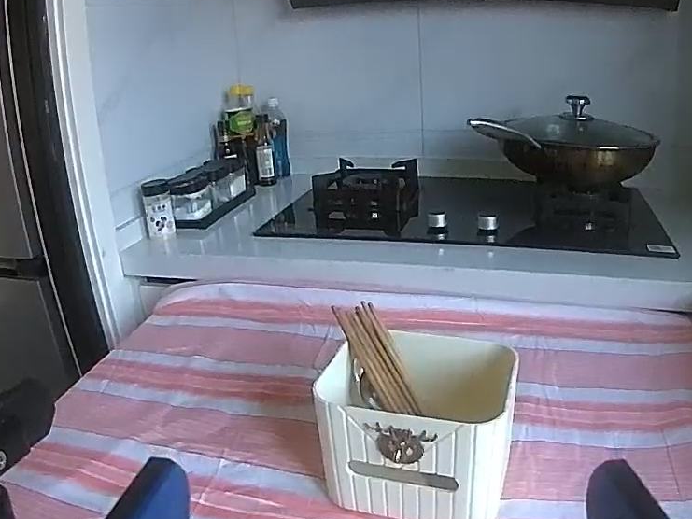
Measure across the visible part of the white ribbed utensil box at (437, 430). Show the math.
Physical size: about 16.0 cm
Edges: (316, 416), (510, 439)
Size in the image = sqrt((510 - 316)^2 + (439 - 416)^2) = 195 px
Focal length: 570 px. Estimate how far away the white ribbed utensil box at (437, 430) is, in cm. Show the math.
Depth = focal length * physical size / size in the image = 570 * 16.0 / 195 = 46.8 cm
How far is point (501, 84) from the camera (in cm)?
126.9
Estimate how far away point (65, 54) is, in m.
0.794
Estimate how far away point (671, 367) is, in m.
0.677
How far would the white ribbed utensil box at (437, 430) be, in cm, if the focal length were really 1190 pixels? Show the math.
Depth = focal length * physical size / size in the image = 1190 * 16.0 / 195 = 97.6 cm
